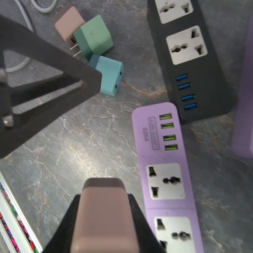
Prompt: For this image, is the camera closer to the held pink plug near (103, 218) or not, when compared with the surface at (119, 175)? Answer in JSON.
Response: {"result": true}

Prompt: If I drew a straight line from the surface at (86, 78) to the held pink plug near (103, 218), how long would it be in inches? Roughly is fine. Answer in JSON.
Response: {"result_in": 3}

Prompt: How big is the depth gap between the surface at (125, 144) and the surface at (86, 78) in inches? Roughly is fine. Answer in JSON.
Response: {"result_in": 4}

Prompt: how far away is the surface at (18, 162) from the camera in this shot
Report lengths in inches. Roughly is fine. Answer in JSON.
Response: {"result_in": 9}

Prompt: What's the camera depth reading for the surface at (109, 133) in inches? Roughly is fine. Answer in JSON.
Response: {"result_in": 8}

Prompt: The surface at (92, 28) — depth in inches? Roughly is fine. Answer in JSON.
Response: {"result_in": 7}

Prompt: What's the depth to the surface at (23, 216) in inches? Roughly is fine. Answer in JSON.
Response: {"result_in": 8}

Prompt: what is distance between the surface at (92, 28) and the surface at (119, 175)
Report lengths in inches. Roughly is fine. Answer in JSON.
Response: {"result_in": 8}

